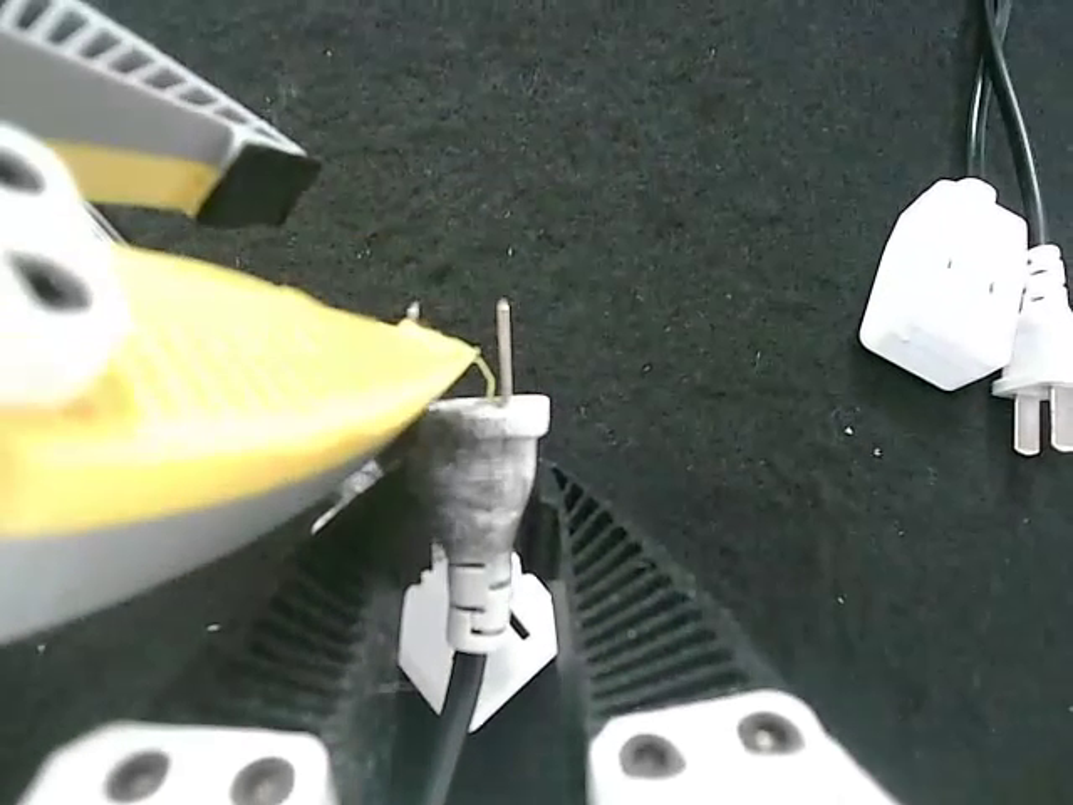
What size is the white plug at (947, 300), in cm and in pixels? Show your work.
Real size ≈ 5.5 cm
Opposite edges: (925, 378), (982, 182)
Apparent size = √((982 - 925)² + (378 - 182)²) = 204 px
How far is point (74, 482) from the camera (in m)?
0.05
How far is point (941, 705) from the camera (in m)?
0.18
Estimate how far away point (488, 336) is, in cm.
18.1
